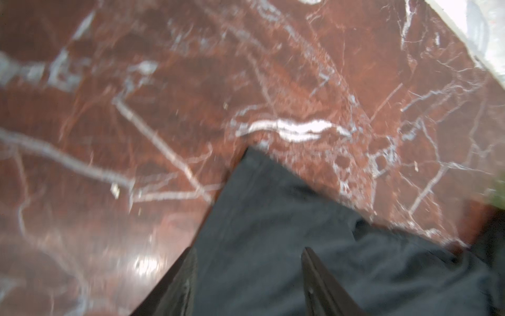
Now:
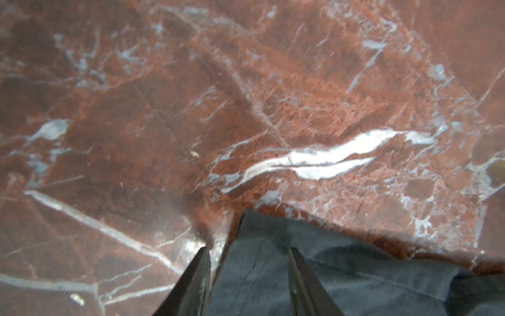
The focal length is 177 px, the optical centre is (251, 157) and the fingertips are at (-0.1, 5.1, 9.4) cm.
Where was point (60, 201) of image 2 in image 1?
[133, 112]
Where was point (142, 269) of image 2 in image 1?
[171, 174]
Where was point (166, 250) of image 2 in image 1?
[191, 165]
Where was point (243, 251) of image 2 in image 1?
[243, 173]
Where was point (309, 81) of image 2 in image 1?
[292, 85]
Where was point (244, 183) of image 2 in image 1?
[249, 132]
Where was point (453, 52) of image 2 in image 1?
[358, 91]
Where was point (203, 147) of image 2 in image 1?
[231, 103]
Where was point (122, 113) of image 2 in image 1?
[191, 71]
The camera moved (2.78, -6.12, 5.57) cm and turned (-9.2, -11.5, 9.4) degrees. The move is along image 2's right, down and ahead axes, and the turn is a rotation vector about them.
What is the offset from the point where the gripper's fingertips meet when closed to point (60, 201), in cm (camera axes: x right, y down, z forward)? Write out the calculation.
Same point in image 1: (133, 112)
Lens distortion: small
Corrected for the turn = (133, 112) rotated by (9.2, 11.5, -9.4) degrees = (168, 103)
Parallax in x = 168 - 60 = 108 px
Pixels from centre = 168 - 251 = -83 px
Depth = (focal length * move right - pixels from centre * move ahead) / parallax = (177 * 2.78 - (-83) * 5.57) / 108 = (492.06 - (-462.31)) / 108 = 954.37 / 108 = 8.8 cm
Right of the camera = (x - centre x) * depth / focal length = (60 - 251) * 8.8 / 177 = -9.5 cm
Down from the camera = (y - centre y) * depth / focal length = (201 - 157) * 8.8 / 177 = 2.2 cm
Offset = (right, down, depth) - fingertips = (-9.5, 2.2, 8.8) - (-0.1, 5.1, 9.4) = (-9.4, -2.9, -0.6) cm
Between the fingers? no
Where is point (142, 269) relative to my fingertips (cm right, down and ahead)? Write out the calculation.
Same point in image 1: (171, 174)
Lens distortion: small
Corrected for the turn = (171, 174) rotated by (9.2, 11.5, -9.4) degrees = (212, 155)
Parallax in y = 155 - 269 = -114 px
Pixels from centre = 155 - 157 = -2 px
Depth = (focal length * move down - pixels from centre * move ahead) / parallax = (177 * (-6.12) - (-2) * 5.57) / (-114) = (-1083.24 - (-11.14)) / (-114) = -1072.1 / (-114) = 9.4 cm
Right of the camera: about -5.8 cm
Down from the camera: about 5.5 cm
Offset = (right, down, depth) - fingertips = (-5.8, 5.5, 9.4) - (-0.1, 5.1, 9.4) = (-5.7, 0.4, 0.0) cm
Between the fingers? no
